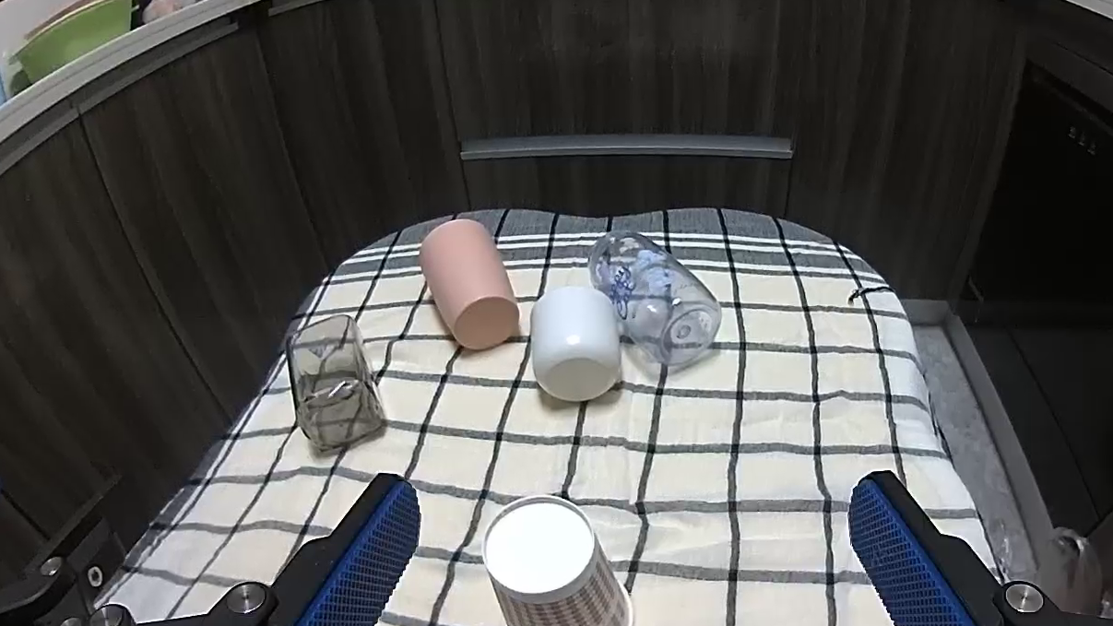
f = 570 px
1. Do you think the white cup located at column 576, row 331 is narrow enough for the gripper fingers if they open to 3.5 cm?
No.
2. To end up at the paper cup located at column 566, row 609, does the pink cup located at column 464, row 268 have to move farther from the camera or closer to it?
closer
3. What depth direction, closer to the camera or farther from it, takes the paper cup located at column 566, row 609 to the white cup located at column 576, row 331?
farther
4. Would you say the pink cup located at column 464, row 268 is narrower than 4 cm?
No.
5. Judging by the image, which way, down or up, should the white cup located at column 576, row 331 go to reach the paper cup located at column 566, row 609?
down
